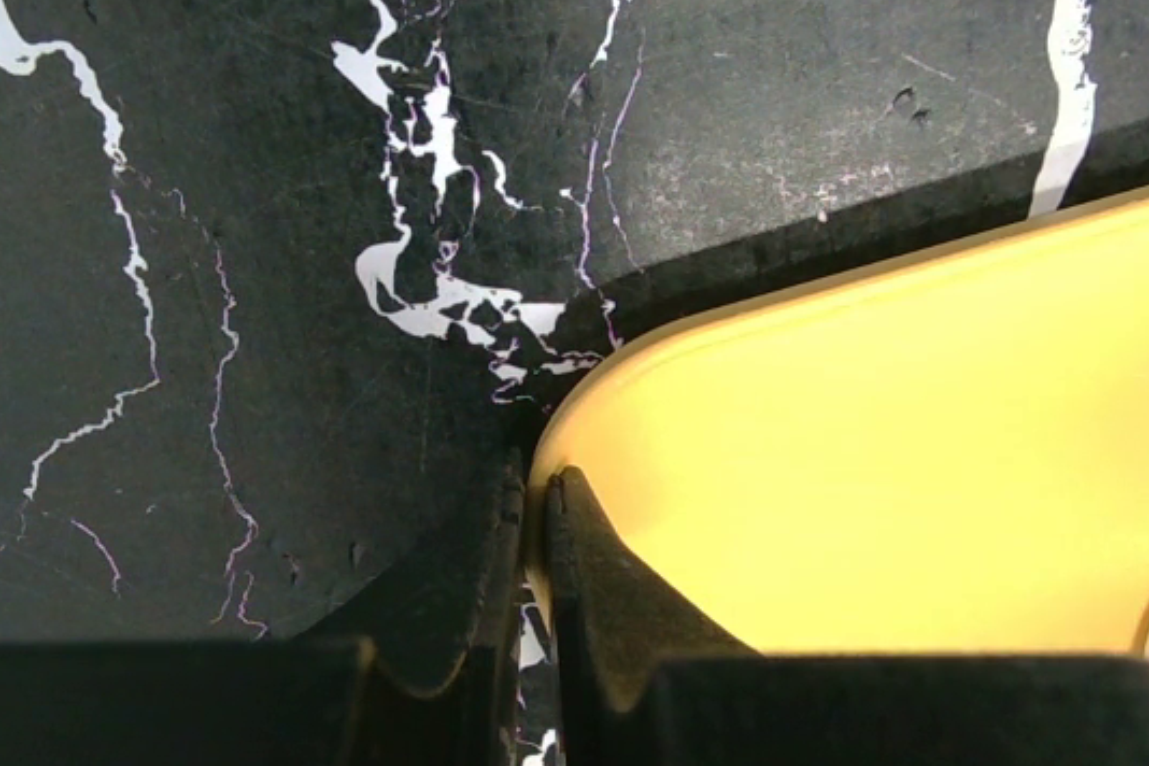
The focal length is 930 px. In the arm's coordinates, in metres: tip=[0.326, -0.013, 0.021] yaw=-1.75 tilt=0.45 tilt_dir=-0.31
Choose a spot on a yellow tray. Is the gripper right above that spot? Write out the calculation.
Yellow tray: at (924, 457)
Spot straight below the gripper: (533, 470)
Offset right in the image: about 0.065 m
Offset up in the image: about 0.001 m
Image right, in the arm's axes = (cos(yaw), sin(yaw)) = (cos(-1.75), sin(-1.75)) = (-0.178, -0.984)
Image up, in the arm's axes = (-sin(yaw), cos(yaw)) = (0.984, -0.178)
Move = offset right * image right + offset up * image up = 0.065 * (-0.178, -0.984) + 0.001 * (0.984, -0.178) = (-0.011, -0.064) m
Goal = tip + move = (0.326, -0.013) + (-0.011, -0.064) = (0.315, -0.077) m
Distance to move = sqrt((-0.011)^2 + (-0.064)^2) = 0.065 m
Lined up (within 0.02 m)? 0.065 >= 0.02, so no
